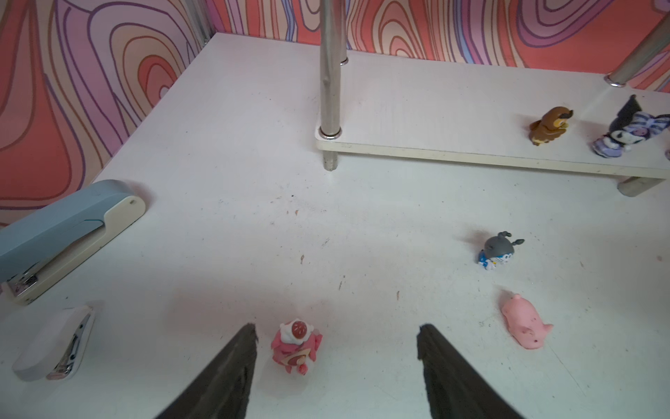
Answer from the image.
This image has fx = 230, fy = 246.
* **sensor-to-point (413,351) distance (inches):** 10
* **point (432,337)/point (337,52) farther from lens:** point (337,52)
* **point (261,212) camera distance (inches):** 13
* **point (322,227) distance from lens (inches):** 12
* **line length point (322,227) to point (432,337) (inches):** 9
* **depth at point (72,51) (inches):** 14
* **viewer distance to point (79,215) (inches):** 10
